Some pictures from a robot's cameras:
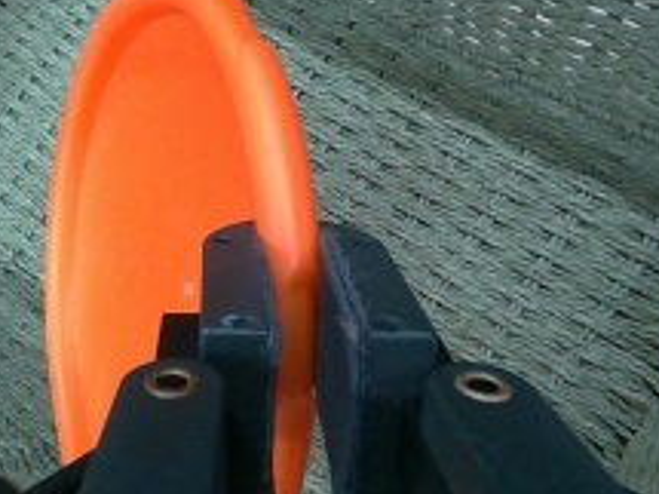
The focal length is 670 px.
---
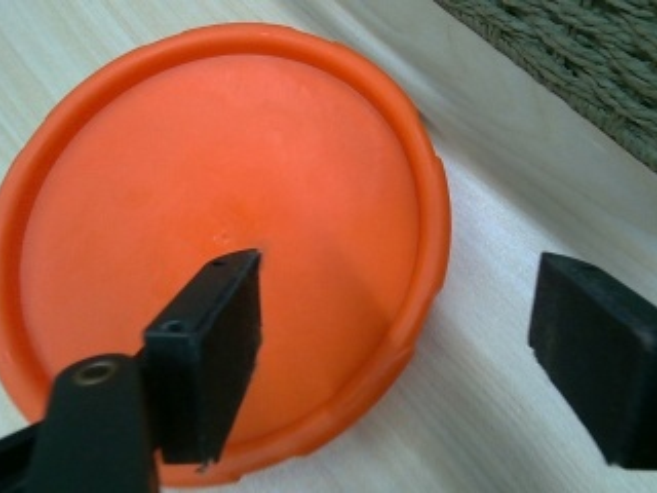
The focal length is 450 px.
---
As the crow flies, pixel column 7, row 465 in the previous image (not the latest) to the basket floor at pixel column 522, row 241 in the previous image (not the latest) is twenty-two centimetres.
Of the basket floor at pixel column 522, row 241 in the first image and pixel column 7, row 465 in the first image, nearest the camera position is pixel column 7, row 465 in the first image.
